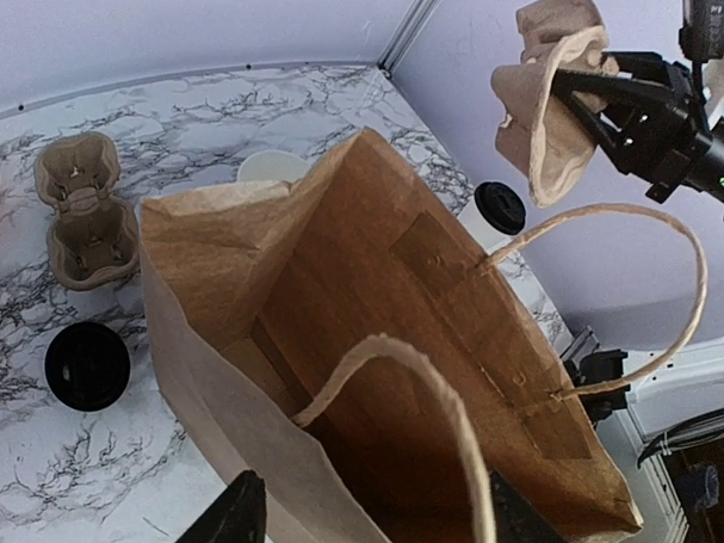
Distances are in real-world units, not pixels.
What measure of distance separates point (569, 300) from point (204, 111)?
73.0 cm

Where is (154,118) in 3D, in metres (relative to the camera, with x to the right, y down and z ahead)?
(-0.306, -0.226, 0.513)

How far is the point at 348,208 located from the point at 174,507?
32.5cm

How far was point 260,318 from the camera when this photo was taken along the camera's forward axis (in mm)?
371

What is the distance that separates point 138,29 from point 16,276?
402 millimetres

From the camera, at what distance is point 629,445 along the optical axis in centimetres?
60.7

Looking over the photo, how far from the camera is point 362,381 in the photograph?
29.1 centimetres

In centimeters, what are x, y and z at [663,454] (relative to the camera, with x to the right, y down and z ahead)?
(59.8, 35.8, 58.5)

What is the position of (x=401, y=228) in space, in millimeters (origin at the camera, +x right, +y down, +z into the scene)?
(20, -22, 206)

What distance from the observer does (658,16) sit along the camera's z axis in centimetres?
41.8

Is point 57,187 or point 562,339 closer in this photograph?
point 57,187

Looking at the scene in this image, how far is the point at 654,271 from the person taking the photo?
1.860 ft

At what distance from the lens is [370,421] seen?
11.99 inches

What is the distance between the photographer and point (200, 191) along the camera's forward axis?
0.135 metres

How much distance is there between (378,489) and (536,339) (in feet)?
0.807

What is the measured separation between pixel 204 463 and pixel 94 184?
13.98 inches

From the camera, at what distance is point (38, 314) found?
0.334 metres

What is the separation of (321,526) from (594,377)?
18.54 inches

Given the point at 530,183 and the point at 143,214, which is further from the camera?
the point at 530,183

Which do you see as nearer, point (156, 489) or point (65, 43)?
point (156, 489)

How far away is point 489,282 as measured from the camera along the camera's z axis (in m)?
0.184

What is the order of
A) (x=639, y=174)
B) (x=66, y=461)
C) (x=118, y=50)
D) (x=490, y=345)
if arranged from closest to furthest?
(x=490, y=345), (x=639, y=174), (x=66, y=461), (x=118, y=50)

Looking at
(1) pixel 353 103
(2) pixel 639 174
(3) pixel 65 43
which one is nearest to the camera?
(2) pixel 639 174
